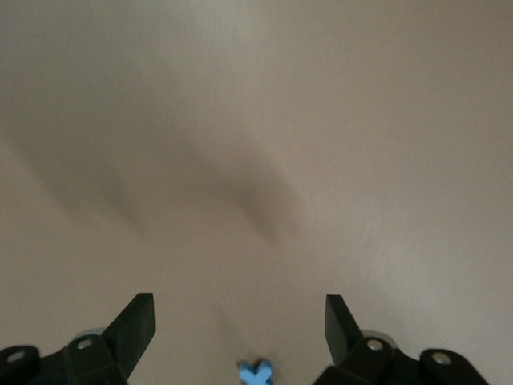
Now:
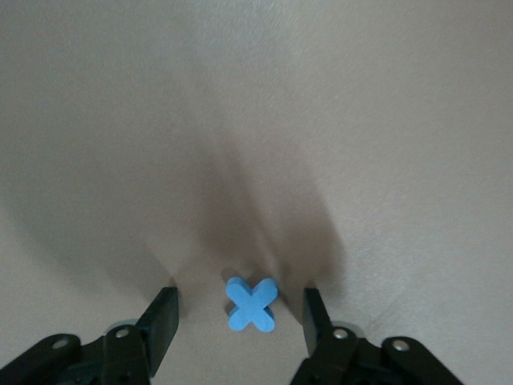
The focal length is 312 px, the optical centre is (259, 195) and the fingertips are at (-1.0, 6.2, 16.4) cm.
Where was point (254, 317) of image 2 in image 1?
out of view
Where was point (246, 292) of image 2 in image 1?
[252, 373]
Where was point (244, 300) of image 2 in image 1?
[252, 380]
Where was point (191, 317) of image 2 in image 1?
out of view
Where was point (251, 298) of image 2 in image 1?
[256, 377]
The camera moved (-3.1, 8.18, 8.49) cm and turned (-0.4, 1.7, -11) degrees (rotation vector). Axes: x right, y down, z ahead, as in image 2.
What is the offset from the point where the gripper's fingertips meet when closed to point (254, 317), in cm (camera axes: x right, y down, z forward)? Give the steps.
In image 1: out of view, so can't triangulate
Depth ≈ 14.6 cm
Right of the camera = (x - centre x) × depth / focal length = (254 - 259) × 14.6 / 312 = -0.2 cm
Down from the camera = (y - centre y) × depth / focal length = (317 - 195) × 14.6 / 312 = 5.7 cm
From the fingertips = (right, down, depth) - fingertips = (-0.2, 5.7, 14.6) - (-1.0, 6.2, 16.4) = (0.8, -0.5, -1.8) cm
Between the fingers? yes
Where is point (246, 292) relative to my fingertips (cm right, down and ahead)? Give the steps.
In image 1: (252, 373)
Lens distortion: small
Without the rotation = (252, 373) rotated by (0.4, -1.7, 11) degrees = (209, 365)
Shift in y = 365 - 292 = 73 px
Pixels from centre = 365 - 195 = 170 px
Depth = (focal length × move down - pixels from centre × move ahead) / shift = (312 × 8.18 - 170 × 8.49) / 73 = (2552.16 - 1443.3) / 73 = 1108.86 / 73 = 15.2 cm
Right of the camera = (x - centre x) × depth / focal length = (246 - 259) × 15.2 / 312 = -0.6 cm
Down from the camera = (y - centre y) × depth / focal length = (292 - 195) × 15.2 / 312 = 4.7 cm
From the fingertips = (right, down, depth) - fingertips = (-0.6, 4.7, 15.2) - (-1.0, 6.2, 16.4) = (0.4, -1.5, -1.2) cm
Between the fingers? maybe
